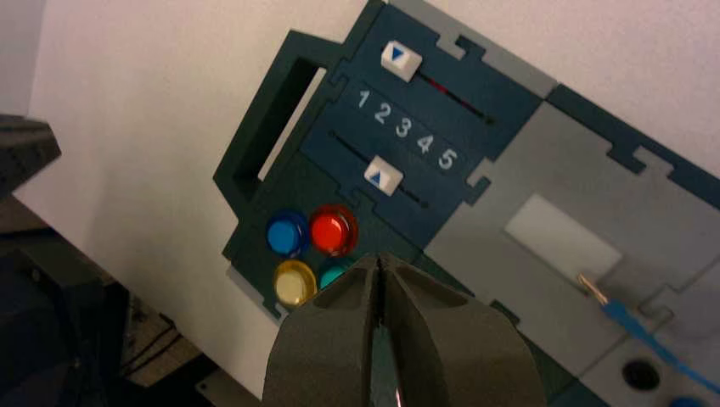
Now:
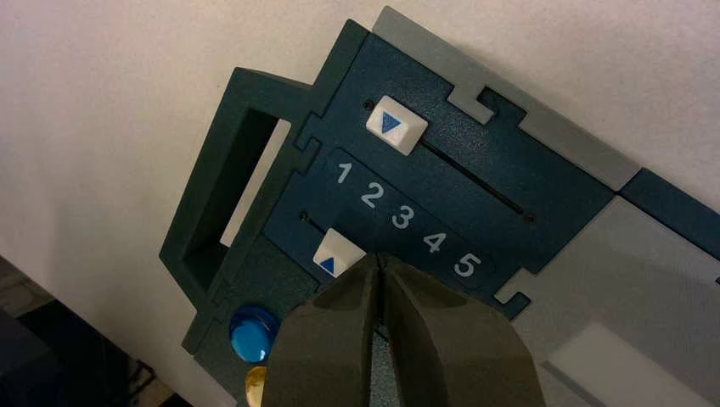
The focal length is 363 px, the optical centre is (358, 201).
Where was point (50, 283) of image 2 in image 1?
[88, 245]
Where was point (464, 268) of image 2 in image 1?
[446, 161]
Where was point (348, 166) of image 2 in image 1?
[367, 93]
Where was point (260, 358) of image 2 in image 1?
[289, 249]
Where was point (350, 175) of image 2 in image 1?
[368, 100]
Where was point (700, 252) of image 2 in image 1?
[596, 135]
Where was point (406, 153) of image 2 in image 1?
[407, 79]
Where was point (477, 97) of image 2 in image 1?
[455, 42]
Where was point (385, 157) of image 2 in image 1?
[392, 84]
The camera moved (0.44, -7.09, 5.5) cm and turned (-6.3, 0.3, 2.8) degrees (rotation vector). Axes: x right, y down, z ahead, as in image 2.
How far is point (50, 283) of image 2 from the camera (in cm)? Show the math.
In image 1: (88, 245)
Lens distortion: small
Without the rotation = (88, 245) rotated by (6.3, -0.3, -2.8) degrees = (89, 218)
Shift in y = 218 - 283 = -65 px
Pixels from centre = 218 - 201 = 17 px
Depth = (focal length × move down - pixels from centre × move ahead) / shift = (363 × (-7.09) - 17 × 5.5) / (-65) = (-2573.67 - 93.5) / (-65) = -2667.17 / (-65) = 41.0 cm
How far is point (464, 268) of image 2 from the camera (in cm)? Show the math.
In image 1: (446, 161)
Lens distortion: small
Without the rotation = (446, 161) rotated by (6.3, -0.3, -2.8) degrees = (443, 116)
Shift in y = 116 - 268 = -152 px
Pixels from centre = 116 - 201 = -85 px
Depth = (focal length × move down - pixels from centre × move ahead) / shift = (363 × (-7.09) - (-85) × 5.5) / (-152) = (-2573.67 - (-467.5)) / (-152) = -2106.17 / (-152) = 13.9 cm
